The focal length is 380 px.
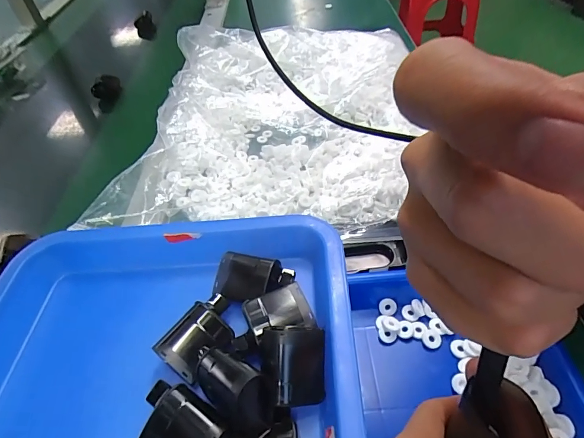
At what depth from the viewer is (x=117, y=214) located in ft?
1.196

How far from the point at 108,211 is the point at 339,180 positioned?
0.743ft

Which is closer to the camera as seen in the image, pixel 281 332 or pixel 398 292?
pixel 281 332

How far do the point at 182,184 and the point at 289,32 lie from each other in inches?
11.98

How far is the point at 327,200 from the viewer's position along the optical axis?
378 millimetres

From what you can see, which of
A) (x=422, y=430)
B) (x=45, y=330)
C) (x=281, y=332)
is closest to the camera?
(x=422, y=430)

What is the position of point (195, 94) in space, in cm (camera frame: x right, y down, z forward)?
(-12.0, -15.4, 46.5)

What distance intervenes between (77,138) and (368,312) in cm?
98.6

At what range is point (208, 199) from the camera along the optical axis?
15.45 inches

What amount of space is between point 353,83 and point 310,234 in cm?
29.0

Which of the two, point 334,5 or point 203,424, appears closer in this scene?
point 203,424

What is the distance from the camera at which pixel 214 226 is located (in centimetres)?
30.4

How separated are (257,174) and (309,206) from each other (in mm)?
82

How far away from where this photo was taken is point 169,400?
0.705 feet

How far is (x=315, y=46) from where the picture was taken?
561mm

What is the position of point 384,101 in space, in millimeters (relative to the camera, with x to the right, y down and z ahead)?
(113, -144, 460)

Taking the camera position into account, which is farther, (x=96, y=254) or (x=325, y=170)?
(x=325, y=170)

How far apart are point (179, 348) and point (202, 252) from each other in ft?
0.285

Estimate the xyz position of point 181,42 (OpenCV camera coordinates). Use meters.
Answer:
(-0.173, -0.277, 0.588)

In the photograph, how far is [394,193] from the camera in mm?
369

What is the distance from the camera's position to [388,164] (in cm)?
39.1

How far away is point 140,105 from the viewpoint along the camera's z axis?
2.152 ft

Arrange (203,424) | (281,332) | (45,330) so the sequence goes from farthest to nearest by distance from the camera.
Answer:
(45,330) → (281,332) → (203,424)
